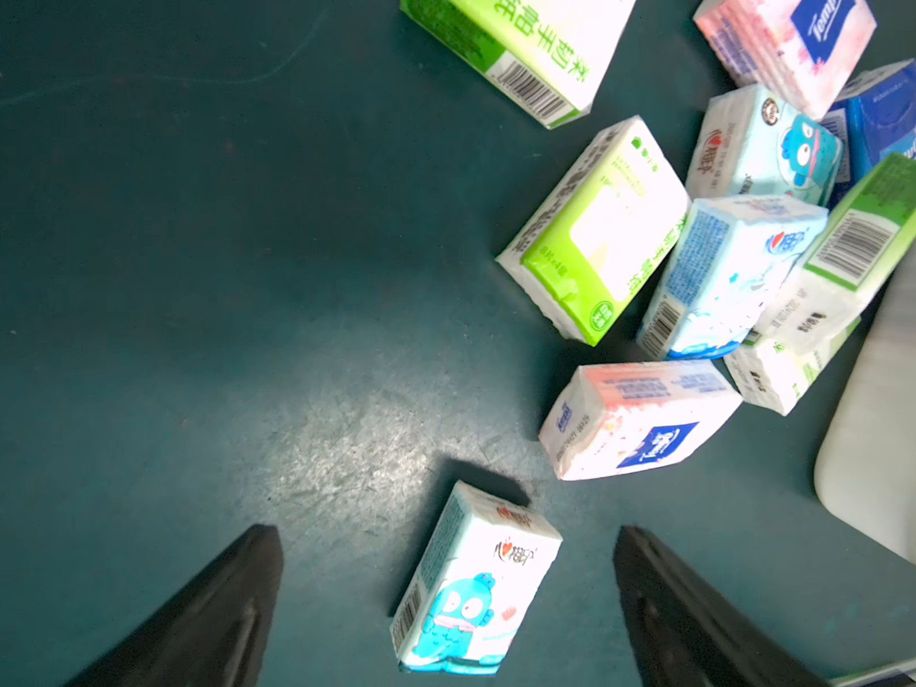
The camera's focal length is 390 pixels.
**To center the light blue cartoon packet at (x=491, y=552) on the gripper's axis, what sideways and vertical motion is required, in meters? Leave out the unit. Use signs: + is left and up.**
(-0.017, -0.063)

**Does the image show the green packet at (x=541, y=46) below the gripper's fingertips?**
No.

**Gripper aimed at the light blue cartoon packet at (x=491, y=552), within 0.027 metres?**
No.

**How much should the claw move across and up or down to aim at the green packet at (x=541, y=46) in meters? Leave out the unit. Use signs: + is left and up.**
(-0.031, 0.111)

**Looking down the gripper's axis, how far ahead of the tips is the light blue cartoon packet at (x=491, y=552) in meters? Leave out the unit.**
0.044

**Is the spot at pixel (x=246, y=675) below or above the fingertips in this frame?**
Below.

